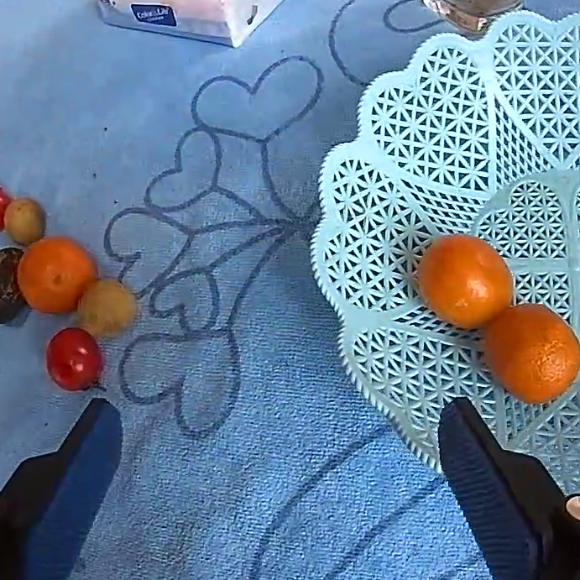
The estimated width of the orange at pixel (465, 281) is 36 mm.
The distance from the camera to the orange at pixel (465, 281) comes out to 178 mm.
